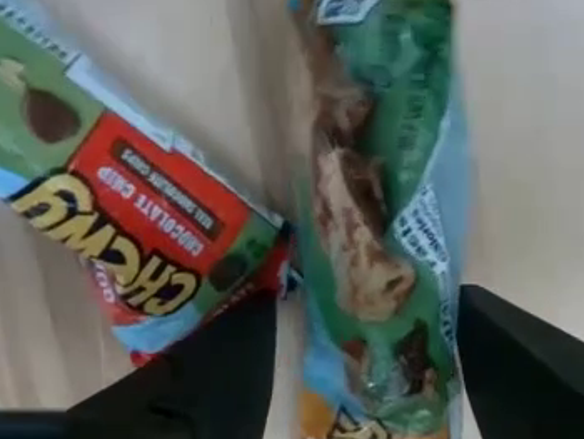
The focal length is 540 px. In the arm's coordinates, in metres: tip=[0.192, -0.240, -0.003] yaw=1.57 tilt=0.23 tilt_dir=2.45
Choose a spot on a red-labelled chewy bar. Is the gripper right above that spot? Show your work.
Red-labelled chewy bar: pixel (100, 187)
Where the gripper would land: (371, 313)
Error right in the image ≈ -0.049 m
Error up in the image ≈ 0.027 m
Image right, in the arm's axes = (cos(yaw), sin(yaw)) = (cos(1.57), sin(1.57)) = (0.001, 1.000)
Image up, in the arm's axes = (-sin(yaw), cos(yaw)) = (-1.000, 0.001)
Move = error right × image right + error up × image up = -0.049 × (0.001, 1.000) + 0.027 × (-1.000, 0.001) = (-0.027, -0.049) m
Goal = tip + move = (0.192, -0.240) + (-0.027, -0.049) = (0.165, -0.289) m
Length of the move = √((-0.027)² + (-0.049)²) = 0.056 m
Lined up (within 0.02 m)? 0.056 ≥ 0.02, so no
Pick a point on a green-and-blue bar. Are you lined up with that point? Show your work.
Green-and-blue bar: pixel (377, 247)
Where the gripper would land: (371, 313)
Error right in the image ≈ -0.003 m
Error up in the image ≈ 0.018 m
Image right, in the arm's axes = (cos(yaw), sin(yaw)) = (cos(1.57), sin(1.57)) = (0.001, 1.000)
Image up, in the arm's axes = (-sin(yaw), cos(yaw)) = (-1.000, 0.001)
Move = error right × image right + error up × image up = -0.003 × (0.001, 1.000) + 0.018 × (-1.000, 0.001) = (-0.018, -0.003) m
Goal = tip + move = (0.192, -0.240) + (-0.018, -0.003) = (0.174, -0.243) m
Length of the move = √((-0.018)² + (-0.003)²) = 0.018 m
Lined up (within 0.02 m)? 0.018 < 0.02, so yes
